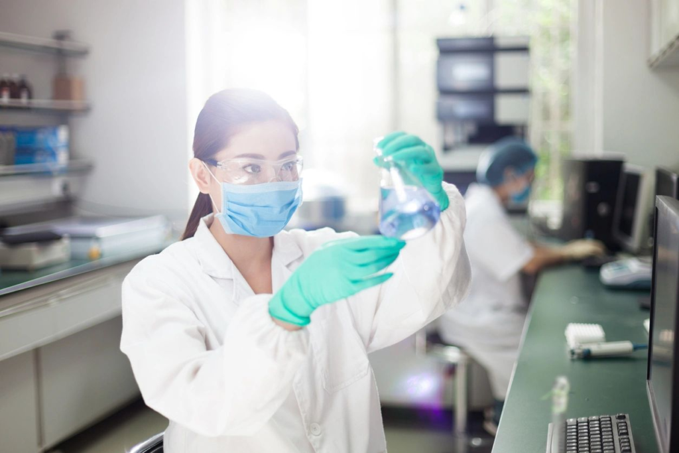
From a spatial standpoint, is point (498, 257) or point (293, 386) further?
point (498, 257)

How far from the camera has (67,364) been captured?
106 inches

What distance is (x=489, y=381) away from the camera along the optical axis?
320 cm

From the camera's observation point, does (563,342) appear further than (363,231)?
No

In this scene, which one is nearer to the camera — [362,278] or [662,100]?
[362,278]

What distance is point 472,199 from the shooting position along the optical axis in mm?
2916

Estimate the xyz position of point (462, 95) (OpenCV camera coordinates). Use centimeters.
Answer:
(62, -66, 338)

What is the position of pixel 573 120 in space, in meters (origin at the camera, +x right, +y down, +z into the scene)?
(1.27, -0.58, 3.64)

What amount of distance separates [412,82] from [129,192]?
5.37 feet

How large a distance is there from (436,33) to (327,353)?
283 cm

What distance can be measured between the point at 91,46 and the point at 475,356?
240 centimetres

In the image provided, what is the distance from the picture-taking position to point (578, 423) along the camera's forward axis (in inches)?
46.6

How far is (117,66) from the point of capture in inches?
134

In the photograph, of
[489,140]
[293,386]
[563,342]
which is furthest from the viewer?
[489,140]

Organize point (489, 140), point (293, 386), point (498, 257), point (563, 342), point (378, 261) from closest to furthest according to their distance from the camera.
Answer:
1. point (378, 261)
2. point (293, 386)
3. point (563, 342)
4. point (498, 257)
5. point (489, 140)

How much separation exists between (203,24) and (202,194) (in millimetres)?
2368

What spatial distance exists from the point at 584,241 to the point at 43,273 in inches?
93.4

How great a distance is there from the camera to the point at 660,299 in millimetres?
1007

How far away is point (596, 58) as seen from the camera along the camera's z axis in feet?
11.6

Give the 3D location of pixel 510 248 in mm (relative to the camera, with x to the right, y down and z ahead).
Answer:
(714, 91, 2797)

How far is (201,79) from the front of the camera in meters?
3.44

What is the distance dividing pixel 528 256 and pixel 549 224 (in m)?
1.01

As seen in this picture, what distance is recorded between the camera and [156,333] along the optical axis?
3.28 feet
